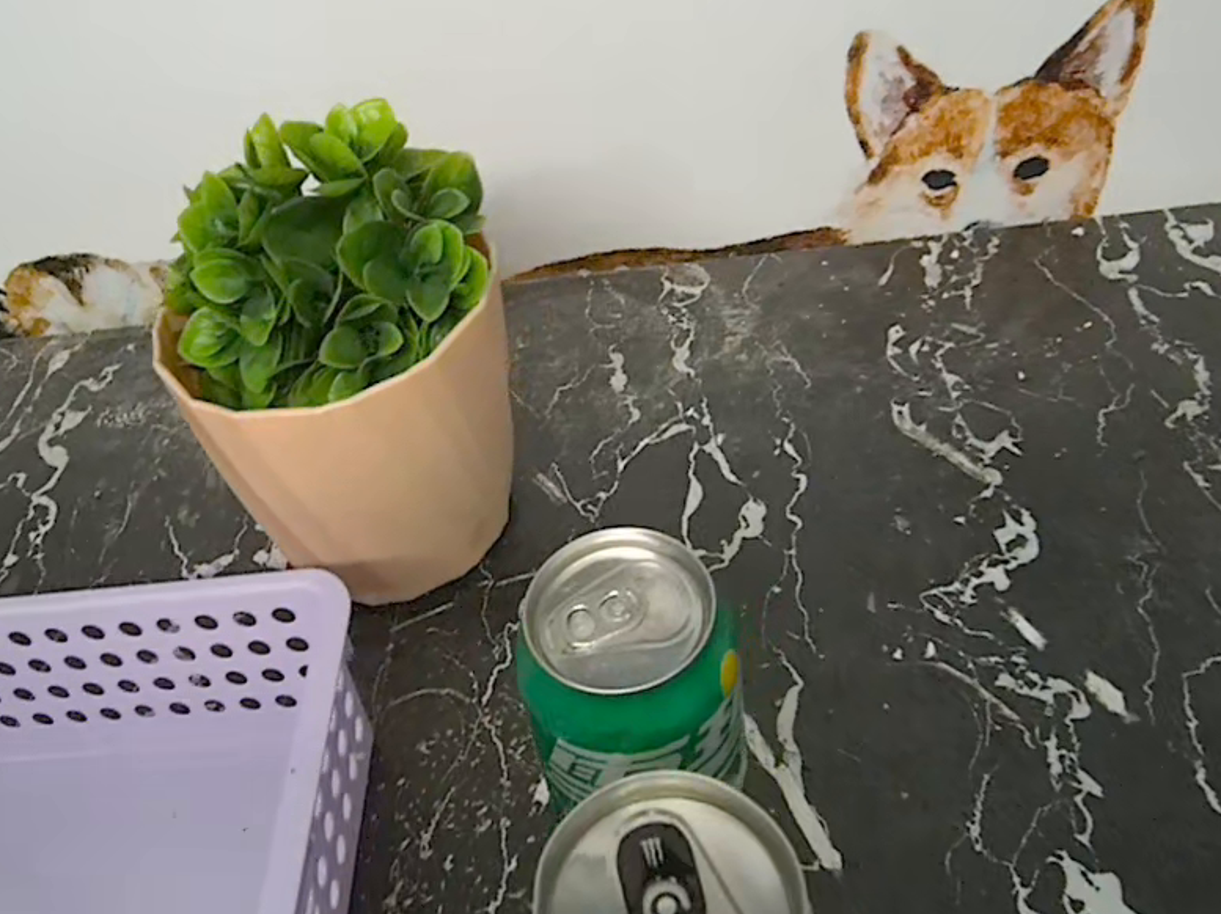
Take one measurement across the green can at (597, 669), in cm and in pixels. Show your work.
True span ≈ 6.0 cm
Edge pixels: (520, 681), (737, 648)
Span in pixels = √((737 - 520)² + (681 - 648)²) = 219 px
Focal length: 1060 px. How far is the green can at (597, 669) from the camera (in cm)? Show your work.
Distance = focal length × true span / span in pixels = 1060 × 6.0 / 219 = 29.0 cm
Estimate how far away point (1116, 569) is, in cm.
41.1
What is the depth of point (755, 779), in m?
0.38
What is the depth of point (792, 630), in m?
0.42
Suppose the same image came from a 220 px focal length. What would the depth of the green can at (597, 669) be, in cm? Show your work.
Distance = focal length × true span / span in pixels = 220 × 6.0 / 219 = 6.0 cm
